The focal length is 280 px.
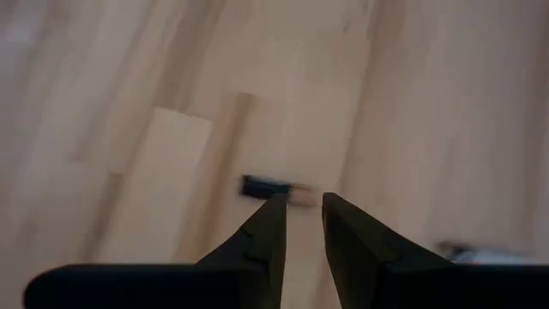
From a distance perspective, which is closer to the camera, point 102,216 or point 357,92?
point 102,216

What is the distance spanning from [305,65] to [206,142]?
8.8cm

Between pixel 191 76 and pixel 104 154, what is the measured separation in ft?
0.25

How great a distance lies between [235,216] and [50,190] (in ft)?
0.39

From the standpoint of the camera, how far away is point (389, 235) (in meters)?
0.07

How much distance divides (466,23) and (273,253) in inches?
9.51

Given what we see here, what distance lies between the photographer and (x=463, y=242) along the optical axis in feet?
0.60

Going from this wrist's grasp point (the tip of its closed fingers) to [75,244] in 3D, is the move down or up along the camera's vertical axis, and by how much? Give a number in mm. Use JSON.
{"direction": "down", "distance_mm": 35}

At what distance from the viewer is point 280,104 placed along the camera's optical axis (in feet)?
0.63

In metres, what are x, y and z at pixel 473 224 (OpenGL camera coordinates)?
(0.133, -0.046, -0.186)

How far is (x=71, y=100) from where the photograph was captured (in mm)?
185

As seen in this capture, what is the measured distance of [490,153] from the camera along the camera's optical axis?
0.20 m

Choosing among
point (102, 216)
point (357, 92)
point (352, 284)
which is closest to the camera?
point (352, 284)

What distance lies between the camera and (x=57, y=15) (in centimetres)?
19.4

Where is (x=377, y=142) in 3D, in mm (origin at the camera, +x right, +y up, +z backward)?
(70, 10, -192)

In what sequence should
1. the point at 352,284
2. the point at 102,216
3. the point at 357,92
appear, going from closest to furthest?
1. the point at 352,284
2. the point at 102,216
3. the point at 357,92

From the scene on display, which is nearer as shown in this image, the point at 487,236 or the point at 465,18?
the point at 487,236

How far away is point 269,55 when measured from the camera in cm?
19.7

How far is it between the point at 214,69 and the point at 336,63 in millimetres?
87

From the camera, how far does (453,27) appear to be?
0.686 ft

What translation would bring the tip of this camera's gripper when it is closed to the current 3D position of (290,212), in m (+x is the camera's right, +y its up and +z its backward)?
(-0.001, -0.017, -0.072)

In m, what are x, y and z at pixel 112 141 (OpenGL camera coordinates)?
(-0.108, 0.011, -0.182)

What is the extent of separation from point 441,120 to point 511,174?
62mm

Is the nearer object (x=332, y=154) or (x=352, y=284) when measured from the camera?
(x=352, y=284)

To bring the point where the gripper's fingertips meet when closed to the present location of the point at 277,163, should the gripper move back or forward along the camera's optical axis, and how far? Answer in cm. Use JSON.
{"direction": "forward", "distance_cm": 7.6}

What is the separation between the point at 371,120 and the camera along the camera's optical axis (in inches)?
7.64

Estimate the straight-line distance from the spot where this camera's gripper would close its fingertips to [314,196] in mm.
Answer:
74
